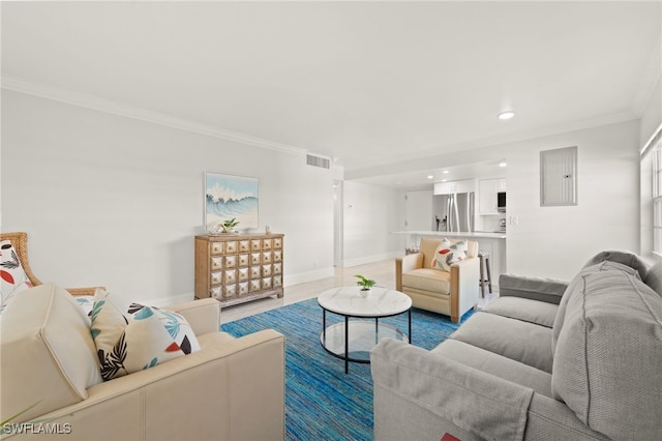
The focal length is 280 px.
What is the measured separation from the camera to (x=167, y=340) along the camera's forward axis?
3.82ft

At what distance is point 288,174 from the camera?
202 inches

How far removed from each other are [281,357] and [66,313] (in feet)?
2.79

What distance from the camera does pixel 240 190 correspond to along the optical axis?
445cm

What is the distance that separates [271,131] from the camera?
4.26m

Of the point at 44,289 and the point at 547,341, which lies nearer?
the point at 44,289

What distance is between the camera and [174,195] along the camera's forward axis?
3809mm

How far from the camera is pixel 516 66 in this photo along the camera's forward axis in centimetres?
244

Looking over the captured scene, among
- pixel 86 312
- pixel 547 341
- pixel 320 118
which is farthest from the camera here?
pixel 320 118

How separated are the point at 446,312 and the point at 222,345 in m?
2.77

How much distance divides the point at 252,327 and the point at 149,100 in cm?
280

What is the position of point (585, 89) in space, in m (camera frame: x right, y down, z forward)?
(2.58, -1.32, 2.88)

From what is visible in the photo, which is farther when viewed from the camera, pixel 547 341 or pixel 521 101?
pixel 521 101

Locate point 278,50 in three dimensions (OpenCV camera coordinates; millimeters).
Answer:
(-411, -1338, 2234)

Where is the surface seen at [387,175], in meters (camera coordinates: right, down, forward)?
(1.21, -0.97, 6.11)

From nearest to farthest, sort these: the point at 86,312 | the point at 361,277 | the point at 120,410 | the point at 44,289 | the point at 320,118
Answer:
the point at 120,410 → the point at 44,289 → the point at 86,312 → the point at 361,277 → the point at 320,118

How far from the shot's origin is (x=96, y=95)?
10.1 feet

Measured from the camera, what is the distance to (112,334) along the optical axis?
1.10 m

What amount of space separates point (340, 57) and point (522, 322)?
2406 millimetres

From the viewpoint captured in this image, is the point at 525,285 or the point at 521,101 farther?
the point at 521,101

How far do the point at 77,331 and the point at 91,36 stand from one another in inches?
87.1

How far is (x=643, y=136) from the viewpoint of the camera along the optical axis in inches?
125

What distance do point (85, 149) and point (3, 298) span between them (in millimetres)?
1692
